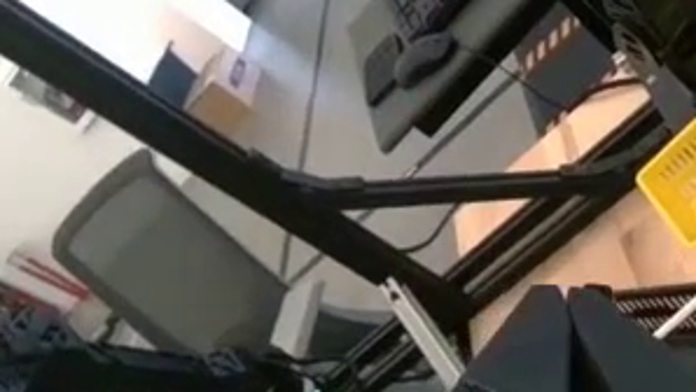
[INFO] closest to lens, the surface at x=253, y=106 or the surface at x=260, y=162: the surface at x=260, y=162
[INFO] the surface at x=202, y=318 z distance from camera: 160 centimeters
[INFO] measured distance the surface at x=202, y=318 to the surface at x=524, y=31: 90 centimeters
